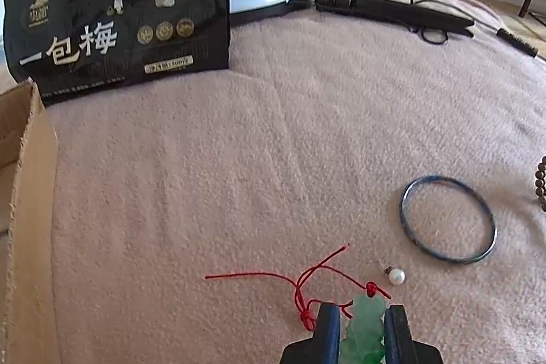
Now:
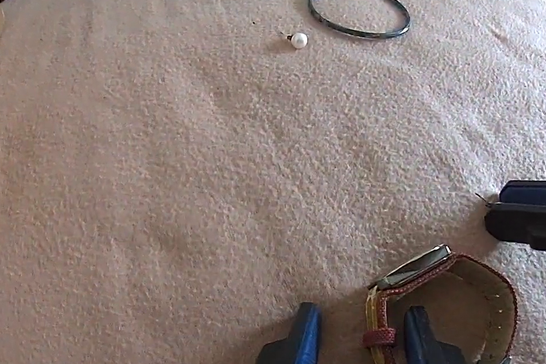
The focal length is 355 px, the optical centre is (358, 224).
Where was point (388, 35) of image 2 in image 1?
[477, 258]
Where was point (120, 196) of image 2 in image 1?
out of view
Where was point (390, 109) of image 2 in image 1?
[476, 356]
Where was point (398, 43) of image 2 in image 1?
[485, 265]
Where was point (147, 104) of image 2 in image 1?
[253, 350]
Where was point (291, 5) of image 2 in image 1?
[383, 214]
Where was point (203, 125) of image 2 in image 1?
out of view
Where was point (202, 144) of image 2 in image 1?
out of view
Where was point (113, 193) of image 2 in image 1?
out of view
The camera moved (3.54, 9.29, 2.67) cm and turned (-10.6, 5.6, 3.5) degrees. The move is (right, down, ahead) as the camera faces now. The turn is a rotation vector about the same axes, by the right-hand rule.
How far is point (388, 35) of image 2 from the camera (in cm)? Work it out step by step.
In image 1: (477, 258)
Lens distortion: too large to triangulate
Depth by eye ≈ 19.4 cm
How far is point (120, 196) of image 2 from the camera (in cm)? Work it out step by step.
In image 1: out of view, so can't triangulate
Depth by eye ≈ 12.1 cm
